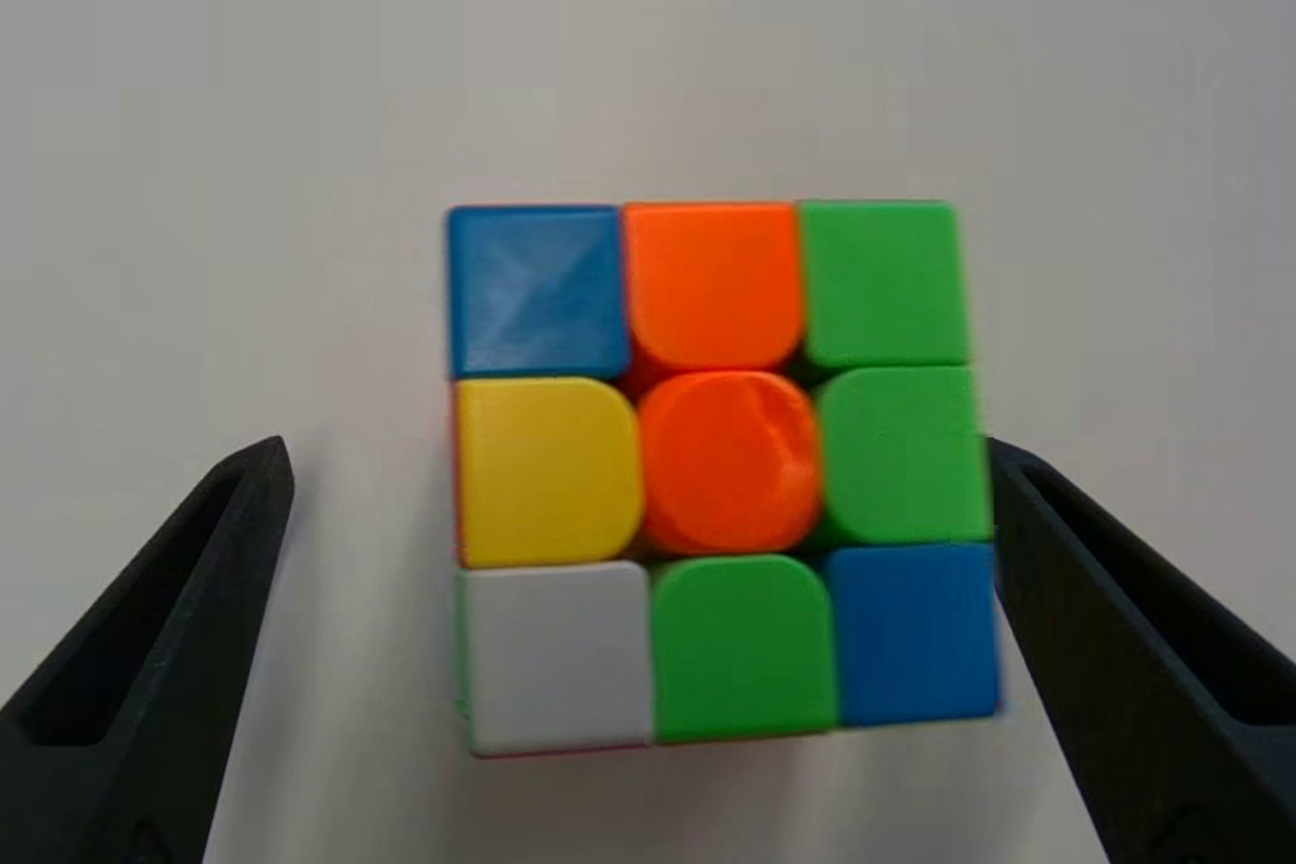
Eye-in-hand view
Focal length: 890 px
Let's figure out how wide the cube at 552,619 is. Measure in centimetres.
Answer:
Edge to edge, the cube at 552,619 spans 1.8 centimetres.
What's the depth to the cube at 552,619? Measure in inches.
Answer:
The z-distance from the camera to the cube at 552,619 is 3.4 inches.
